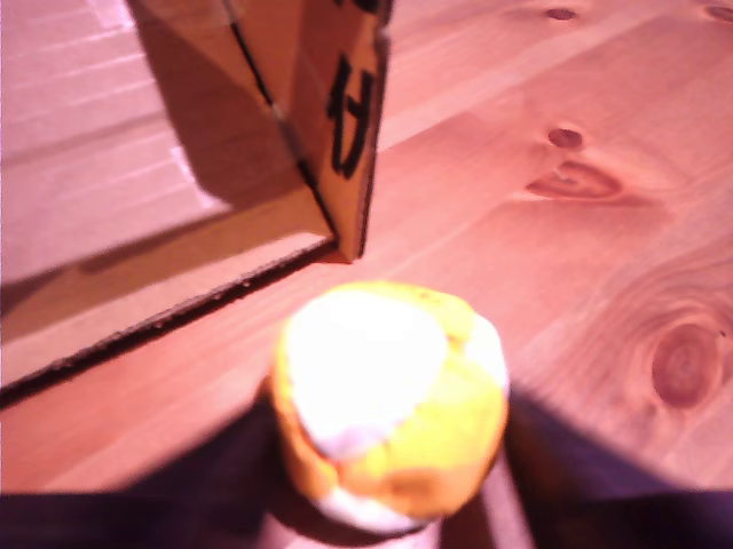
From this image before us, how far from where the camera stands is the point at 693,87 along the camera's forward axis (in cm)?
25.3

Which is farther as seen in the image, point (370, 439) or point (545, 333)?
point (545, 333)

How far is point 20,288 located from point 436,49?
0.666 feet

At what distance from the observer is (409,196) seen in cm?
19.1

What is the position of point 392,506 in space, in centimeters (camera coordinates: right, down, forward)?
(0.4, 4.1, 9.3)

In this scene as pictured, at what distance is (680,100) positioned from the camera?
0.804 ft

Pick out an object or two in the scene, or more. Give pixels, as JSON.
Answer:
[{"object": "footbag", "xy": [388, 403]}]

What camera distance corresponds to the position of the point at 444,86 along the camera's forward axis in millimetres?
234

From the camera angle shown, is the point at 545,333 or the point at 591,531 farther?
the point at 545,333

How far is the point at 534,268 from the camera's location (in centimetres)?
17.6

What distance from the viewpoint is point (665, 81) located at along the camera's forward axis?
0.831 ft

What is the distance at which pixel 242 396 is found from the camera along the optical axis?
0.455 feet

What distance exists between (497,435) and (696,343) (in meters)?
0.102

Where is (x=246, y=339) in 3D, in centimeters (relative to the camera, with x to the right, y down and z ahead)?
(-3.5, 1.7, 14.9)

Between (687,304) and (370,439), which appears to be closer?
(370,439)

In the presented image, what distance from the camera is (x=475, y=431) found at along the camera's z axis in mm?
96

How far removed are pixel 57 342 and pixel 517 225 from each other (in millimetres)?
149

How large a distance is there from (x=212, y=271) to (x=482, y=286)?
0.085 metres
